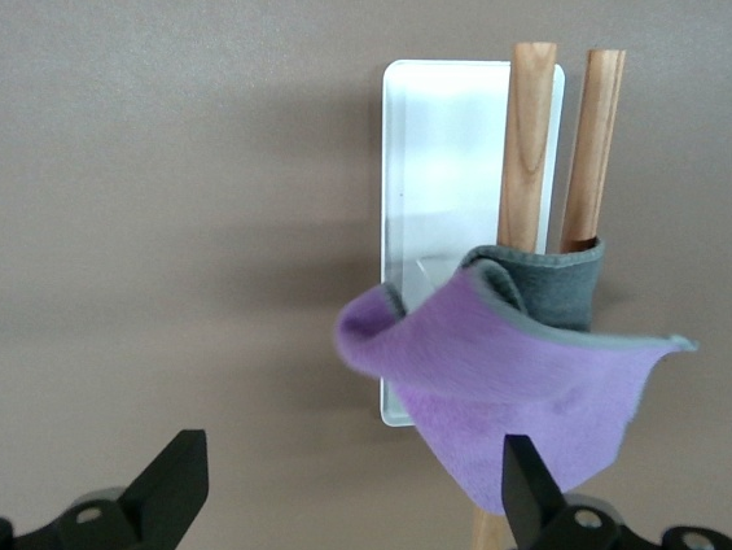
I need to know which of the rods @ x=531, y=138 and the plate @ x=437, y=152 is farther from the camera.
plate
Who's farther from the camera here, the towel @ x=529, y=371 or the point at x=86, y=334?
point at x=86, y=334
At what distance from the camera does the point at x=90, y=394 appear? Answer in mm. Just the number.
338
